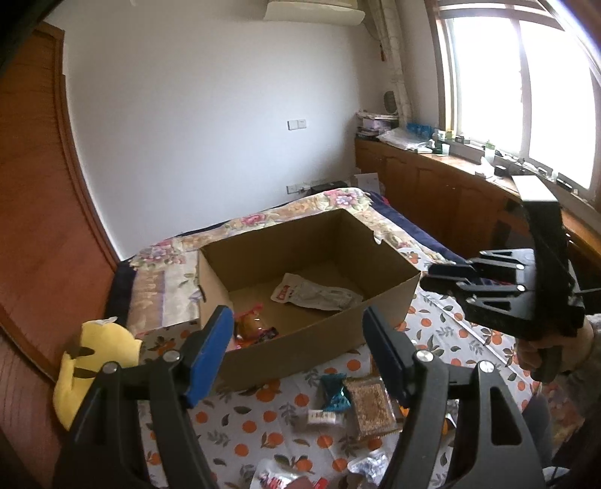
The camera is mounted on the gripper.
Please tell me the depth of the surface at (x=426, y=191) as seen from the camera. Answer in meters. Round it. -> 1.48 m.
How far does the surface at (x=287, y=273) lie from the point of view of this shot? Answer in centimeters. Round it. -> 50 cm.
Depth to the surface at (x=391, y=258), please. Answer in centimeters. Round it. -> 35 cm.
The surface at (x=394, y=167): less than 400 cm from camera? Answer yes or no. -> Yes.
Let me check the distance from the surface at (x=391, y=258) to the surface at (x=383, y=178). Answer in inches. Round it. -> 70 in.
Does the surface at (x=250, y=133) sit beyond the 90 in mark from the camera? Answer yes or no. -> No.
